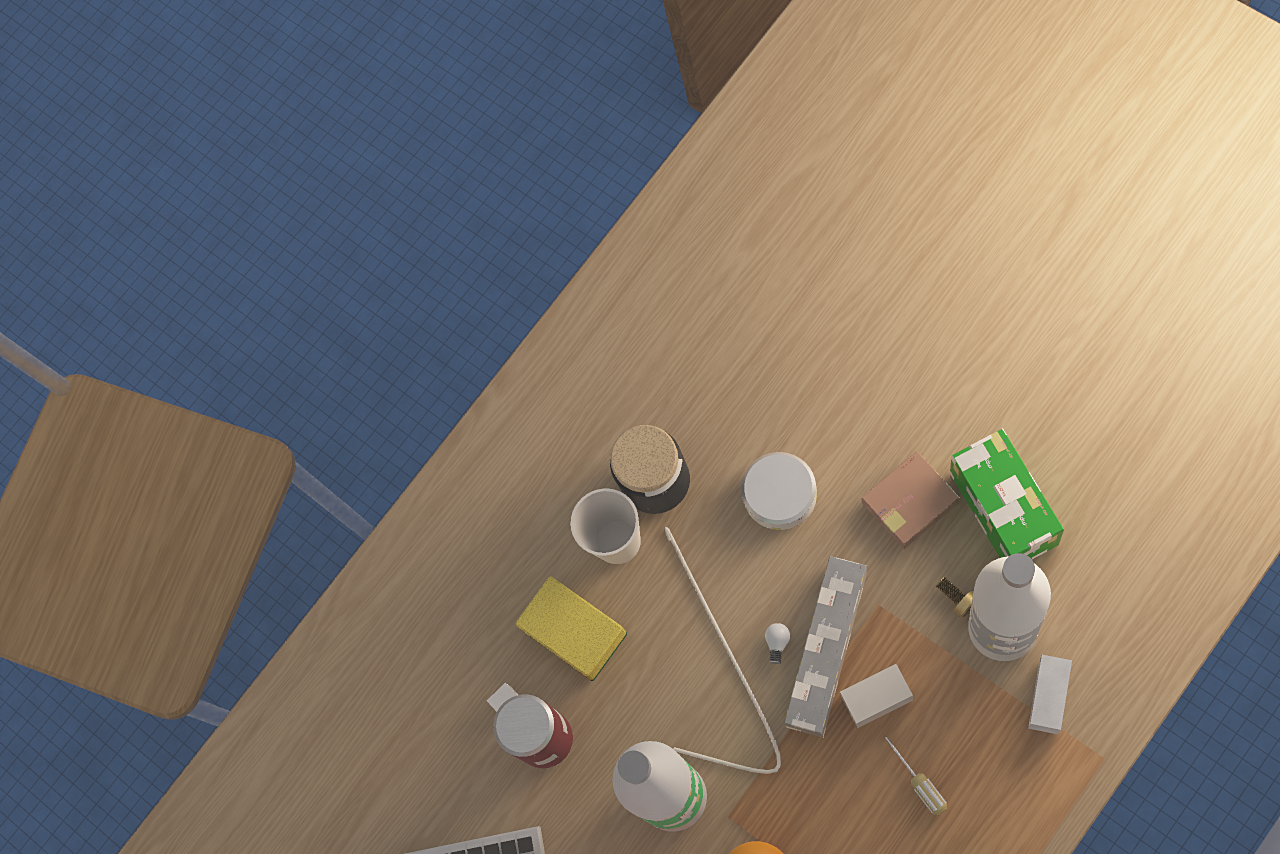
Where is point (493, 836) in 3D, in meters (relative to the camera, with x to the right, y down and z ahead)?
(-0.162, 0.453, 1.982)

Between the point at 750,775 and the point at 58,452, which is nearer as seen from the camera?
the point at 750,775

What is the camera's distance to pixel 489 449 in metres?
2.13

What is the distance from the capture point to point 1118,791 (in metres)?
2.81

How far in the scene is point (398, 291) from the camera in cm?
323.5

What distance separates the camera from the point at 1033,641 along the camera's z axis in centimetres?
192.5

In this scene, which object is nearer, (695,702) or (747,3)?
(695,702)

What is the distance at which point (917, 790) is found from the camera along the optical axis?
1930 mm

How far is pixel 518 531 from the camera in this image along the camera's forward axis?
2095 millimetres

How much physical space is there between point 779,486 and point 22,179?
6.558 ft

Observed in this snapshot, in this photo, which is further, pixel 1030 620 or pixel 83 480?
pixel 83 480

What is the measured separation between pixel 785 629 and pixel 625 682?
0.630 feet

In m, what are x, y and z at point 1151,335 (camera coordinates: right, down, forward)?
(0.587, -0.105, 2.055)

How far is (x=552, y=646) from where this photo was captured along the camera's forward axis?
2.01 metres

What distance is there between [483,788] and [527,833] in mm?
76

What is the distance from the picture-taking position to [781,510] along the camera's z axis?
202.1 cm

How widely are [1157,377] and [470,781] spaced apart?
2.966ft
